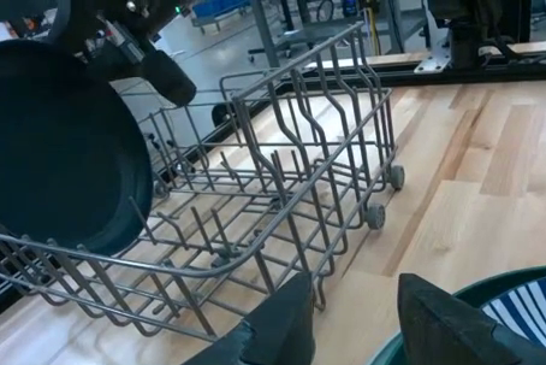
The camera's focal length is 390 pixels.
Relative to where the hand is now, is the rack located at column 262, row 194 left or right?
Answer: Left
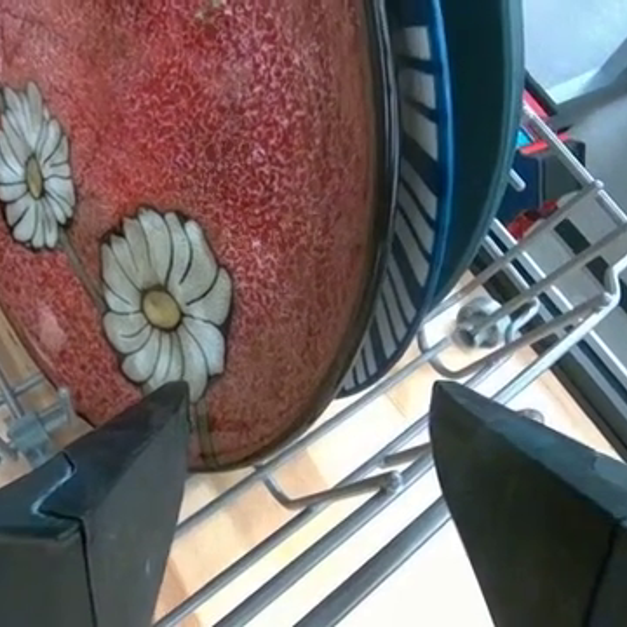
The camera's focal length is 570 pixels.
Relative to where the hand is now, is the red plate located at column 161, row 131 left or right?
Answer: Left
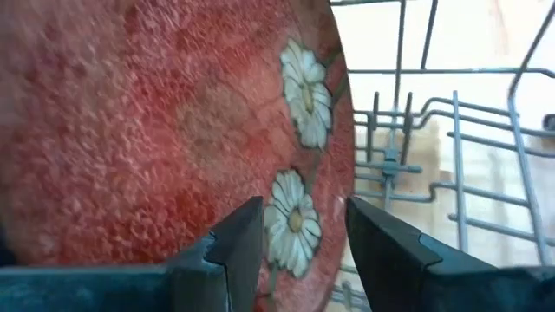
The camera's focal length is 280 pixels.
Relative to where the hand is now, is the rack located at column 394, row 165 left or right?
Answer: Right
